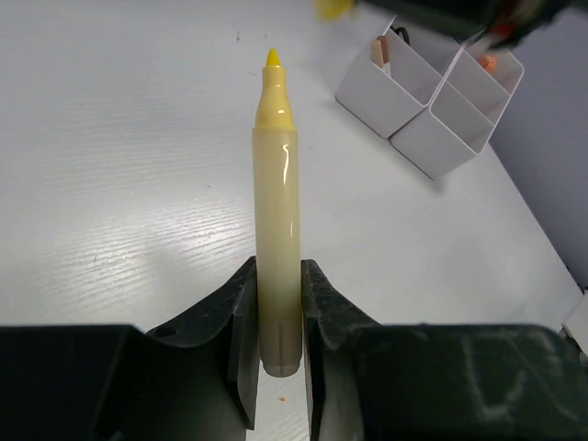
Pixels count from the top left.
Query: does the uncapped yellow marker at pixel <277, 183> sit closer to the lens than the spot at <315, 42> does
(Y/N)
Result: Y.
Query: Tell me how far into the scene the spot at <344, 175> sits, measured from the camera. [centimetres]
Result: About 41.1 cm from the camera.
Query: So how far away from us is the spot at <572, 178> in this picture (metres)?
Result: The depth is 0.626 m.
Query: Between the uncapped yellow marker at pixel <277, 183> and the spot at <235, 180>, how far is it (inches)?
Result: I get 9.0 in.
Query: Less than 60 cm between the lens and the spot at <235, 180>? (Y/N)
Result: Y.
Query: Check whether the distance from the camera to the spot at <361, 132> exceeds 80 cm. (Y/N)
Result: N.
